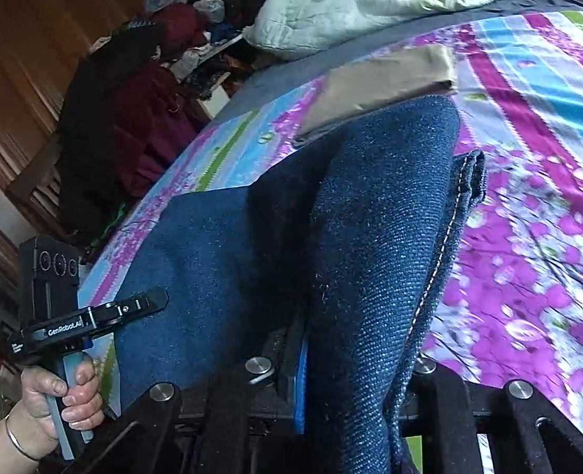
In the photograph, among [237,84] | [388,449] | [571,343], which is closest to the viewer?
[388,449]

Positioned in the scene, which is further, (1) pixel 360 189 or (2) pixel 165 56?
(2) pixel 165 56

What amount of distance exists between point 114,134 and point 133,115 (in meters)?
0.124

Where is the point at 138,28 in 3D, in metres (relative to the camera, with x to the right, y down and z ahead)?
(-0.816, -1.014, 1.239)

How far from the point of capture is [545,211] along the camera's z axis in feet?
0.770

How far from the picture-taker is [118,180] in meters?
1.208

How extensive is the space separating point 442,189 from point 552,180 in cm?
25.6

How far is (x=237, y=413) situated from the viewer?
69mm

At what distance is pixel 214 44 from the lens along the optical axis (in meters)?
1.475

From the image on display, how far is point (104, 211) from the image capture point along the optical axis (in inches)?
50.01

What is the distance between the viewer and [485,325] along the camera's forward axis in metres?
0.209

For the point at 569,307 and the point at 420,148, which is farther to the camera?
the point at 569,307

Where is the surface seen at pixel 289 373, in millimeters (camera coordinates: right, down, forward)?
(-1, 37, 81)

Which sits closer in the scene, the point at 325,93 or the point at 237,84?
the point at 325,93

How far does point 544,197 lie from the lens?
0.243 m

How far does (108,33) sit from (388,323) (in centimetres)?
222.0

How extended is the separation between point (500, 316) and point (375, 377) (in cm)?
19.1

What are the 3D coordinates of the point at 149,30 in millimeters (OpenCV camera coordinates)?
(-751, -998, 1250)

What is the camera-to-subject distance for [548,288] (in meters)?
0.194

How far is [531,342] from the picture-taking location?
0.590ft

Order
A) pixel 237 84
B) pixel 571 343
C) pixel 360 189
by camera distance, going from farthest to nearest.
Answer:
pixel 237 84
pixel 571 343
pixel 360 189

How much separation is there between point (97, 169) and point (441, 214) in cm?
137.6

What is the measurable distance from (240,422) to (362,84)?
0.618 meters
